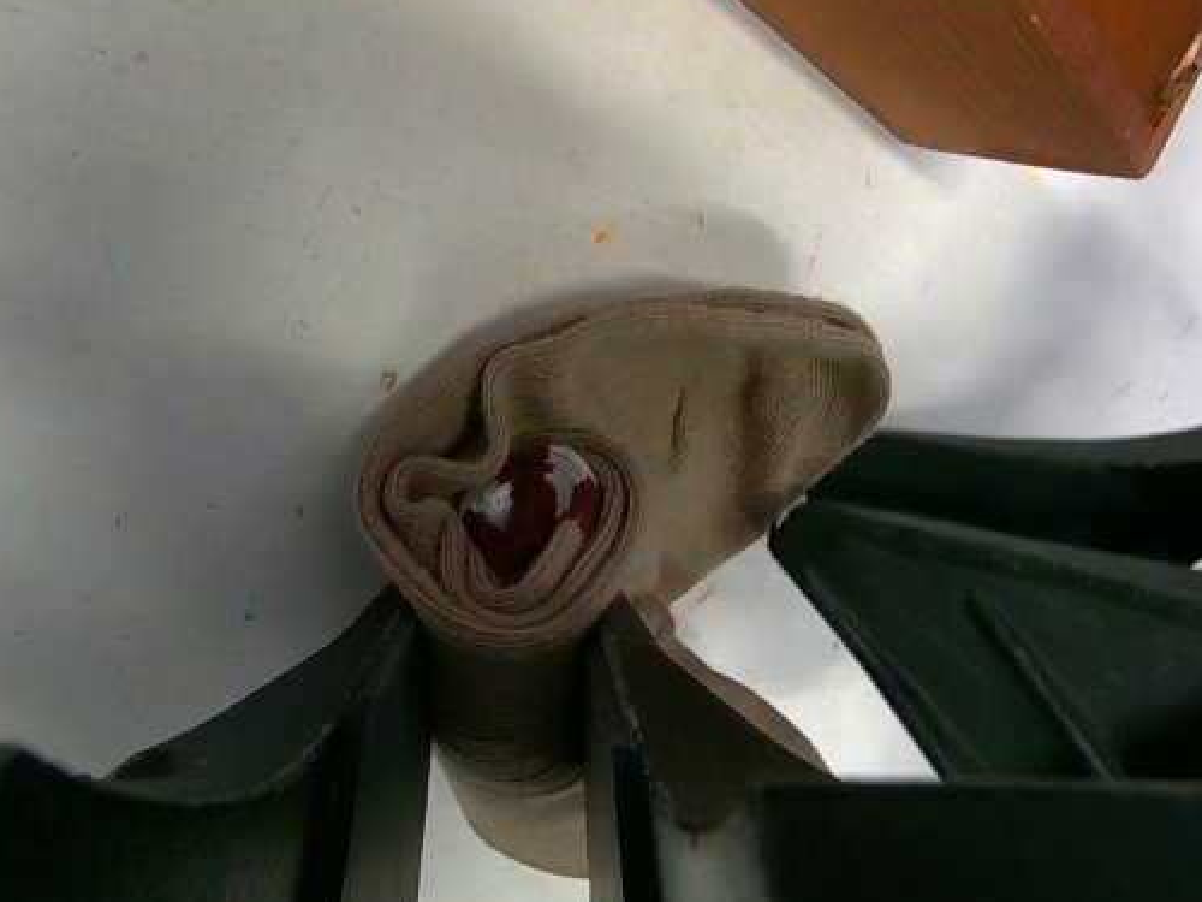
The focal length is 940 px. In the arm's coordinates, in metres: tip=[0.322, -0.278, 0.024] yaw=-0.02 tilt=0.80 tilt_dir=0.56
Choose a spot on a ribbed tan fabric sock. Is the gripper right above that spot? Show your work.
Ribbed tan fabric sock: pixel (710, 402)
Going straight down, the gripper lands at: (454, 551)
Error right in the image: about 0.045 m
Error up in the image: about 0.020 m
Image right, in the arm's axes = (cos(yaw), sin(yaw)) = (cos(-0.02), sin(-0.02)) = (1.000, -0.020)
Image up, in the arm's axes = (-sin(yaw), cos(yaw)) = (0.020, 1.000)
Move = error right * image right + error up * image up = 0.045 * (1.000, -0.020) + 0.020 * (0.020, 1.000) = (0.045, 0.019) m
Goal = tip + move = (0.322, -0.278) + (0.045, 0.019) = (0.367, -0.259) m
Length of the move = sqrt(0.045^2 + 0.019^2) = 0.049 m
Lined up (within 0.02 m)? 0.049 >= 0.02, so no
